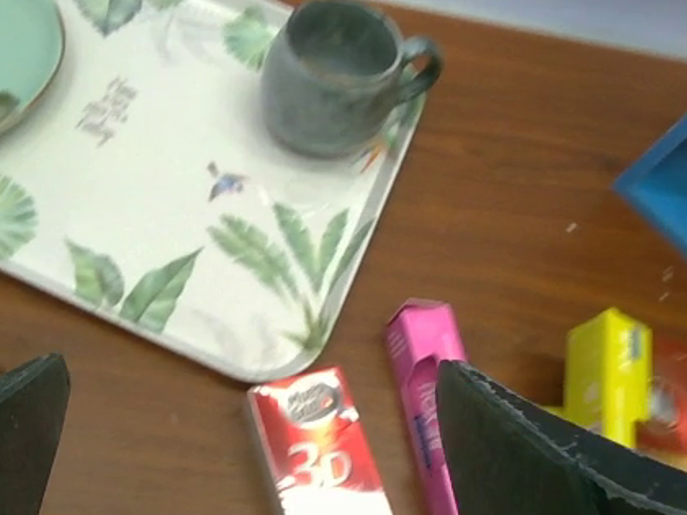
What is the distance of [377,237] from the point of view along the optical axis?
47.1 centimetres

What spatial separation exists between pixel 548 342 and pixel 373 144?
0.639 feet

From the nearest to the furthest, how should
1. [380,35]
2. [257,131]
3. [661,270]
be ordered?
[380,35], [257,131], [661,270]

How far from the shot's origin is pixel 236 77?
0.502 m

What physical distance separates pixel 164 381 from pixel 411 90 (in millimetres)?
280

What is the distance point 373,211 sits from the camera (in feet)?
1.525

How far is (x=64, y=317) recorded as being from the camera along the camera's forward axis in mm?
386

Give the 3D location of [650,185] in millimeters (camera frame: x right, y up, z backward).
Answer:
(249, 59, -544)

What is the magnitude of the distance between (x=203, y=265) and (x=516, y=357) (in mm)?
224

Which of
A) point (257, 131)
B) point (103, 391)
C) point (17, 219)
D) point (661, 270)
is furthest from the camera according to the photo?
point (661, 270)

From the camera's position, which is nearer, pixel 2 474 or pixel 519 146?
pixel 2 474

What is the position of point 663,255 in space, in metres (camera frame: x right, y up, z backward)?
(0.252, 0.001, -0.527)

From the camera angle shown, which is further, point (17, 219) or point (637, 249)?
point (637, 249)

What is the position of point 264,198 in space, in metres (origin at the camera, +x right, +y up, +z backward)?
(-0.058, 0.042, -0.456)

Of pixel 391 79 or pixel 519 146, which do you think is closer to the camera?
pixel 391 79

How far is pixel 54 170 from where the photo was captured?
424 millimetres

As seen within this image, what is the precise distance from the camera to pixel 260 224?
0.446m

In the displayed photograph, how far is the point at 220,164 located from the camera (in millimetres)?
460

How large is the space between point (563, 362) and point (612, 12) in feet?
1.205

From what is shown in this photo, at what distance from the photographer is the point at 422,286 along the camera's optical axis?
46.1 centimetres

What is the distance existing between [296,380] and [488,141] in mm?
283

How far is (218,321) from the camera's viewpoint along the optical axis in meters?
0.406

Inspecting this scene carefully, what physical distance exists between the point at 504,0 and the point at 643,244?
0.265 m
